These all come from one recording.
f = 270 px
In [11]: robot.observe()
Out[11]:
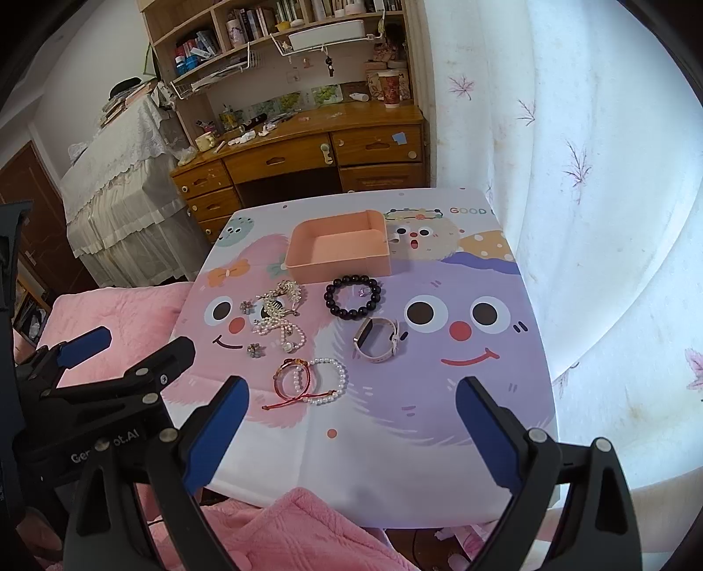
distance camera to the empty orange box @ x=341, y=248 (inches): 19.9
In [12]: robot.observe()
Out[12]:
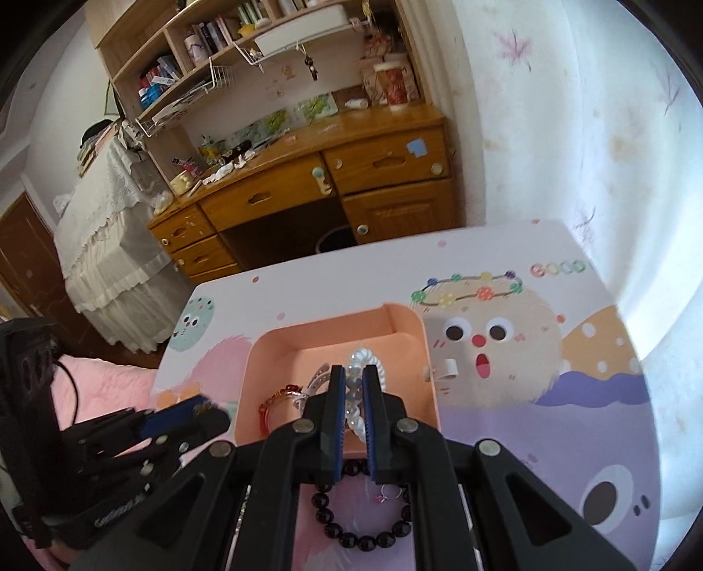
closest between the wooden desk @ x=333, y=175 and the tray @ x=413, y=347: tray
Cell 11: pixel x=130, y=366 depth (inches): 23.0
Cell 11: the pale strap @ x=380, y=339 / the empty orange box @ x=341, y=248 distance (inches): 8.2
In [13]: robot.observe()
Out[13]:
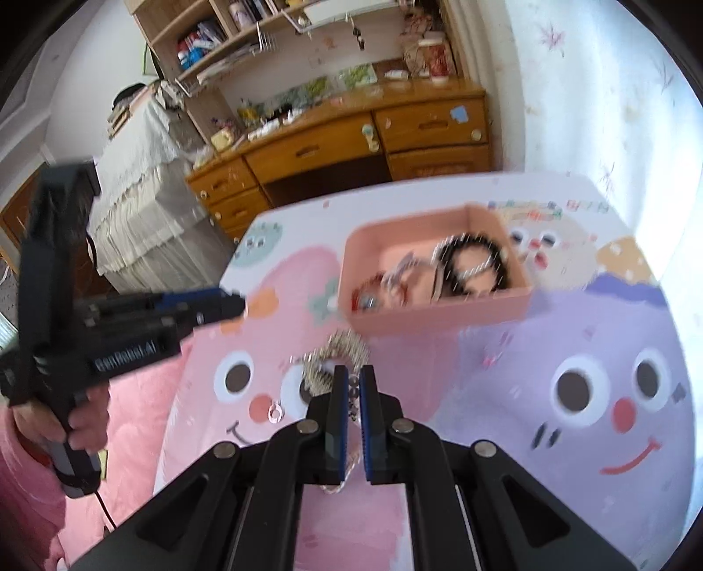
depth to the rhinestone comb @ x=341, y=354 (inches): 10.5
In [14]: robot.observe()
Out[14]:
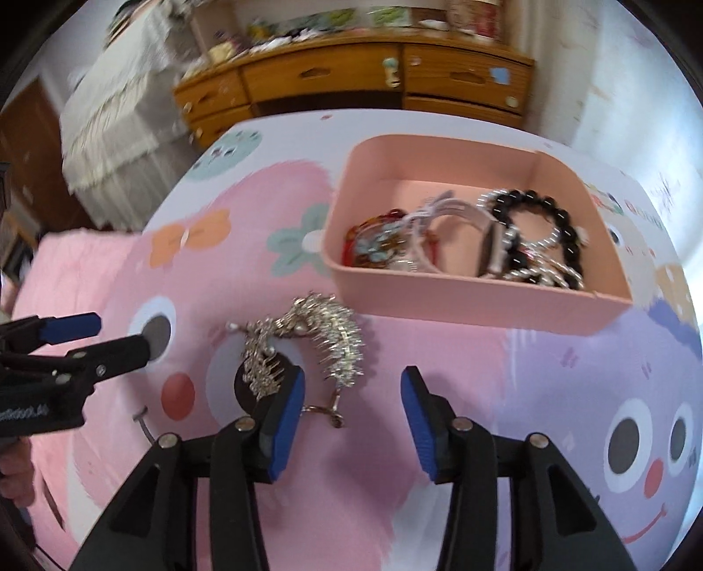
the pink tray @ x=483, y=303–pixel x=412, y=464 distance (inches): 3.5
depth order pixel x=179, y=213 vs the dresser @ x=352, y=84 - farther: dresser @ x=352, y=84
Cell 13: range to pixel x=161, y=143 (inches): 33.4
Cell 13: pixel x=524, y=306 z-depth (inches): 8.0
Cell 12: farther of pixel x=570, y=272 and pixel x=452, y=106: pixel x=452, y=106
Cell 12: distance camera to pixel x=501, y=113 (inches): 10.1
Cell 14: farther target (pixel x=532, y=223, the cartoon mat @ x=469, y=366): pixel x=532, y=223
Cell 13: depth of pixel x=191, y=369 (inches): 13.1
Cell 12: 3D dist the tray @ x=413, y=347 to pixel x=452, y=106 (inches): 23.8
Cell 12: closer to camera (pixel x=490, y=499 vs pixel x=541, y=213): pixel x=490, y=499
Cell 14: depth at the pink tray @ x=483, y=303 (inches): 4.8
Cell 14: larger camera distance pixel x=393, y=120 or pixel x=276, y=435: pixel x=393, y=120
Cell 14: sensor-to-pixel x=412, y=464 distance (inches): 4.6
